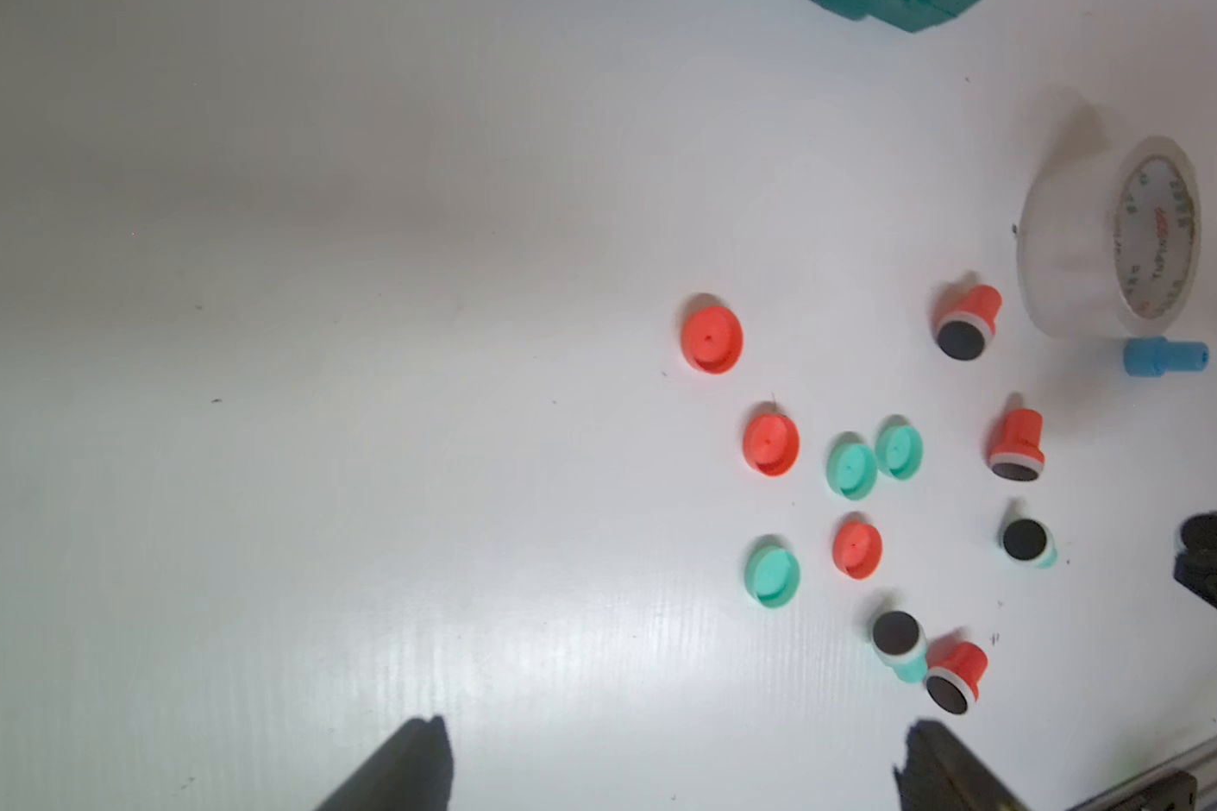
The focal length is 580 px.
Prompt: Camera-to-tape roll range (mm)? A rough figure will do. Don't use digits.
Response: two hundred eighty-nine millimetres

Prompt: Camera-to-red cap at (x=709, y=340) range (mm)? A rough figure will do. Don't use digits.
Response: two hundred forty-three millimetres

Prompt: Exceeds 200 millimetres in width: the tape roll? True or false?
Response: false

